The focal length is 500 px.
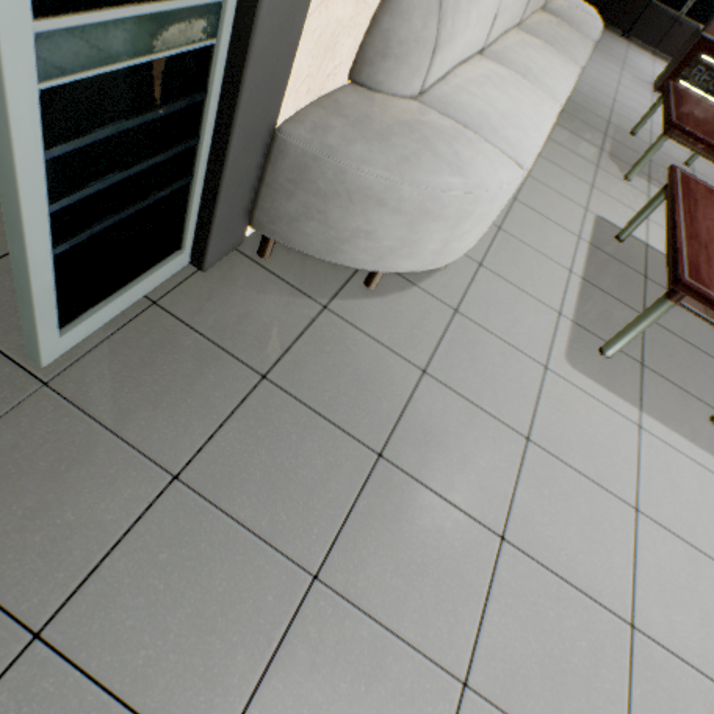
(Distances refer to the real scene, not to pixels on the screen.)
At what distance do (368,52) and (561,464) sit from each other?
1.85m

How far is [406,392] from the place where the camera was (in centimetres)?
203

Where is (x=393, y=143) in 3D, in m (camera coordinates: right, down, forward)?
(0.13, -0.79, 1.90)

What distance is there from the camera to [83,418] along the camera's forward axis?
1430 mm

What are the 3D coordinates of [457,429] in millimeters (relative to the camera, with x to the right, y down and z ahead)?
(384, 287, 2015)

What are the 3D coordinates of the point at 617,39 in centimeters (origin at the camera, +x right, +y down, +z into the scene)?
(453, -559, 945)

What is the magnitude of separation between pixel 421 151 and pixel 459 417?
104 centimetres

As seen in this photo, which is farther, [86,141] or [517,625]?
[517,625]

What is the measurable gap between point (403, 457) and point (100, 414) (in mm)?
1029

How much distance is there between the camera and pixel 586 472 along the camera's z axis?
2151 millimetres

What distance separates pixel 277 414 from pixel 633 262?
300 centimetres

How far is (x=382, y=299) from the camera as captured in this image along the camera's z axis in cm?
234

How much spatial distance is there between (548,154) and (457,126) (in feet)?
8.22

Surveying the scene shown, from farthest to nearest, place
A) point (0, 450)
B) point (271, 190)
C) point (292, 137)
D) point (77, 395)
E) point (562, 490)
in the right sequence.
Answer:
point (562, 490) → point (271, 190) → point (292, 137) → point (77, 395) → point (0, 450)

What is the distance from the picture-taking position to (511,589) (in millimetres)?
1667

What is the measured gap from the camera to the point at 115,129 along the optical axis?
3.97 feet

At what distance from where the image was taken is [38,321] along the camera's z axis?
4.35ft

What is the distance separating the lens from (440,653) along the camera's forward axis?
1443 millimetres

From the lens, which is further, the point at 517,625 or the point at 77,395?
the point at 517,625

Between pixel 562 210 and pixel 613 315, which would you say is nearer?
pixel 613 315

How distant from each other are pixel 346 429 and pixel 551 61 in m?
3.22

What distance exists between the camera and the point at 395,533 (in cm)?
162

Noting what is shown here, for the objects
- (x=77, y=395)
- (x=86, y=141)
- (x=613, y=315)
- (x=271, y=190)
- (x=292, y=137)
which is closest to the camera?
(x=86, y=141)
